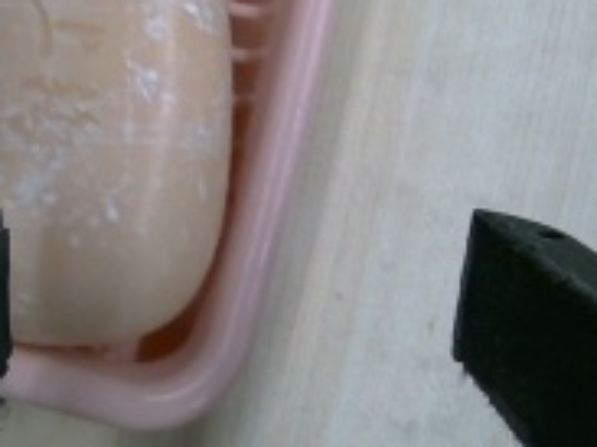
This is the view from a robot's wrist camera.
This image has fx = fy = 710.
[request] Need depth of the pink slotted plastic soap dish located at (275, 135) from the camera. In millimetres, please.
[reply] 131 millimetres
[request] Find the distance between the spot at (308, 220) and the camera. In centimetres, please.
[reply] 16.3 centimetres
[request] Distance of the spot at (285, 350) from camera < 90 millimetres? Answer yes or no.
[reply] no
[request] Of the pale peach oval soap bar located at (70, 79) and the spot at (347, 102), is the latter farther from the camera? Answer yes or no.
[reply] yes
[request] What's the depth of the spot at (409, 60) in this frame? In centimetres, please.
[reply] 17.0 centimetres
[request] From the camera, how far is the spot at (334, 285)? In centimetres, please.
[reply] 16.2 centimetres
